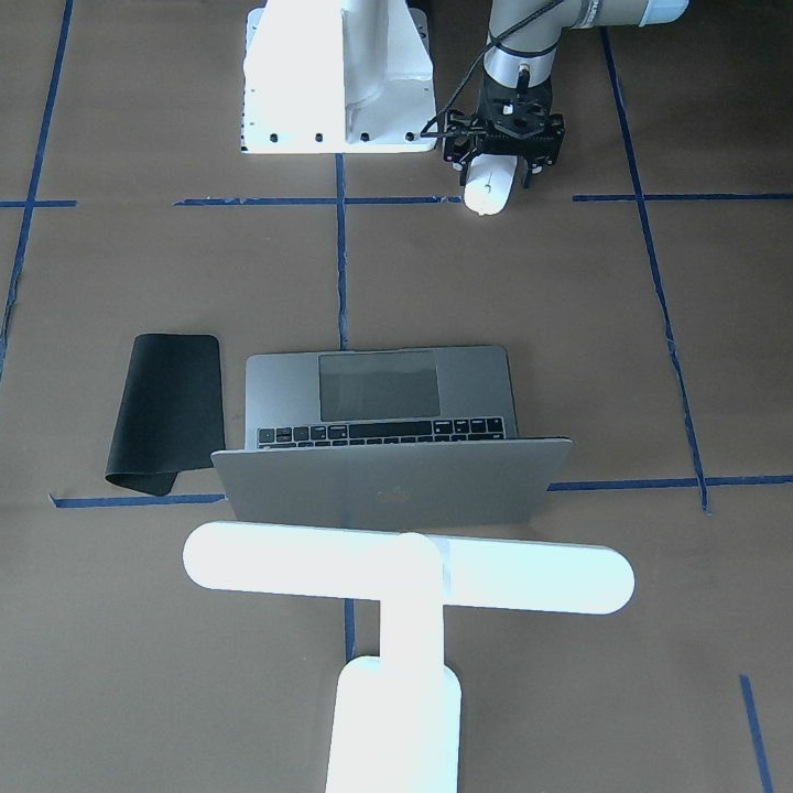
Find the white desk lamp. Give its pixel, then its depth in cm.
(397, 718), 42.2 cm
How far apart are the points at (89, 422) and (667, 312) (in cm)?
70.6
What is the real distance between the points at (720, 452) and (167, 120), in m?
0.835
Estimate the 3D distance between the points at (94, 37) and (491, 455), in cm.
88.8
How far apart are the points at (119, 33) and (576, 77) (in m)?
0.669
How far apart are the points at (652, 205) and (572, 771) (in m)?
0.703
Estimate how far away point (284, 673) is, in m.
0.756
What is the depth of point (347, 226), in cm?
97.6
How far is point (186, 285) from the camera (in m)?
0.932
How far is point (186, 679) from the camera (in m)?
0.750
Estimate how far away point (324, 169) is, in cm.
101.8
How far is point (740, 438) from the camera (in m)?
0.881
